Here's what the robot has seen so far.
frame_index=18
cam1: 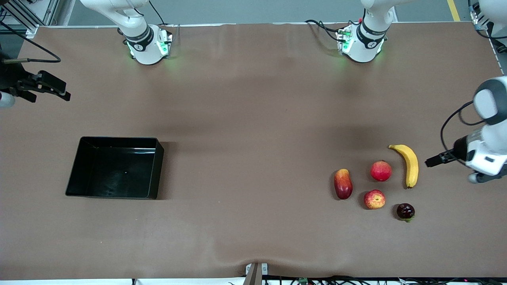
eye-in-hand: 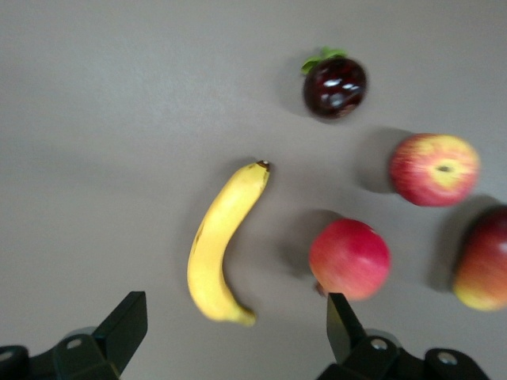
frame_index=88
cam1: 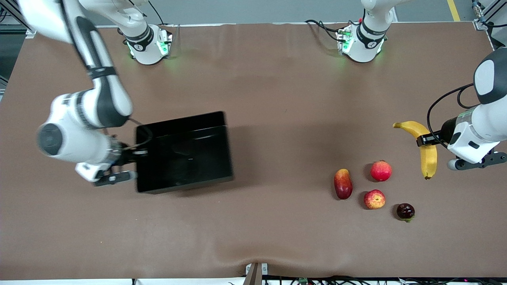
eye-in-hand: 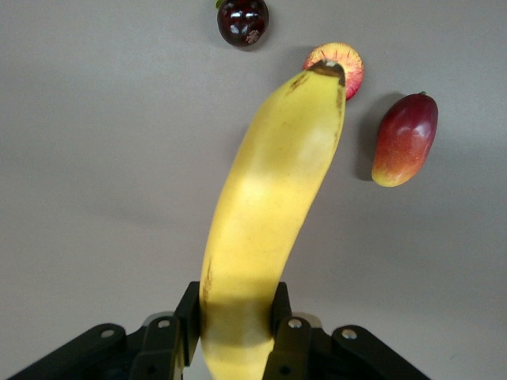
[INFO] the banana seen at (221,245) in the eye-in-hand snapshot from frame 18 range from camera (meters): 0.322
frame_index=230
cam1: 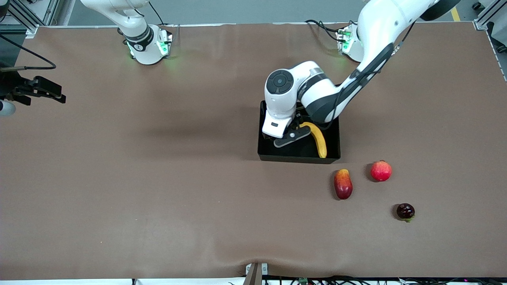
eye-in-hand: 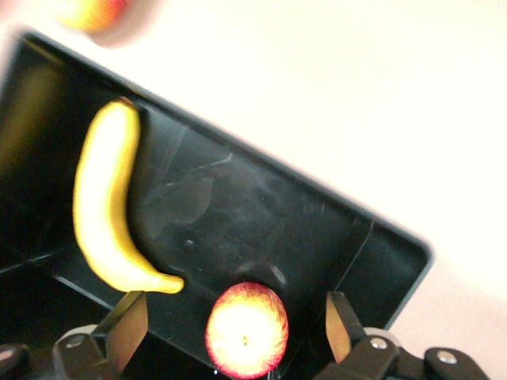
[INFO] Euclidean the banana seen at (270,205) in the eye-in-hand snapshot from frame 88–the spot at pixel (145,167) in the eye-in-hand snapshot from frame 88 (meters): 0.381
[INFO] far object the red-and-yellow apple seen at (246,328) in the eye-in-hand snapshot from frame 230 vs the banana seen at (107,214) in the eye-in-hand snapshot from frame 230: banana
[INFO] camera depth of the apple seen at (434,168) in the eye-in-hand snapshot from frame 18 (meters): 0.277
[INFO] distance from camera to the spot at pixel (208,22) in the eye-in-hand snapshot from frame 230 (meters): 0.284
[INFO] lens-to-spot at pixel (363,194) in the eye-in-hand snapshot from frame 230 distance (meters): 0.284
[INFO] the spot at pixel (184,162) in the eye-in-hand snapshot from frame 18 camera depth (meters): 0.341
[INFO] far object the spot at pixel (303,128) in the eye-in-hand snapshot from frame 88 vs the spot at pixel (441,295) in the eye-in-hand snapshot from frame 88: spot at pixel (441,295) in the eye-in-hand snapshot from frame 88
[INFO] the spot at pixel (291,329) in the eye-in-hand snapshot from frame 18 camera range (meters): 0.374
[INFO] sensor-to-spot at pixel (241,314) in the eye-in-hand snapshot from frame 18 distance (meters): 0.353
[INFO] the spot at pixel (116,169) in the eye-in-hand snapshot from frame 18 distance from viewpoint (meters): 0.342
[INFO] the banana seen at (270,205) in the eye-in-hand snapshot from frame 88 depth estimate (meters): 0.119
